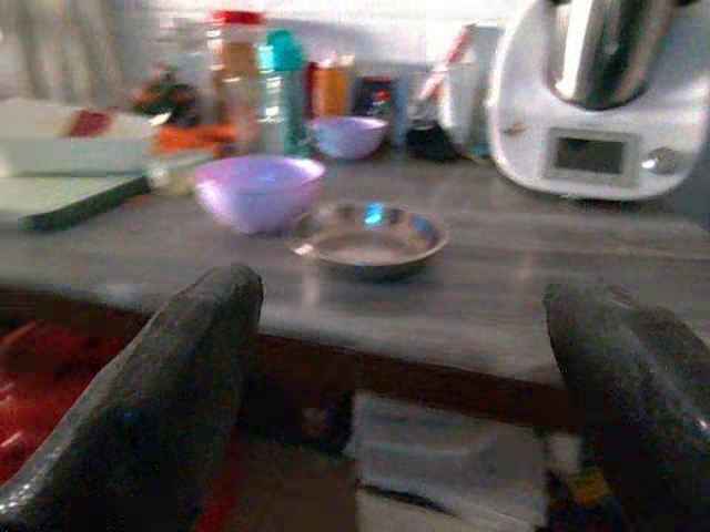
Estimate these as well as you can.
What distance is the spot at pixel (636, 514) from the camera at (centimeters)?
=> approx. 7.1 centimeters
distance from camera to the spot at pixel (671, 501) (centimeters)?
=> approx. 6.3 centimeters
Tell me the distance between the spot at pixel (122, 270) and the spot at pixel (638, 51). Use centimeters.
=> approx. 68.6 centimeters
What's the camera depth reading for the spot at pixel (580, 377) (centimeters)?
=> approx. 8.5 centimeters
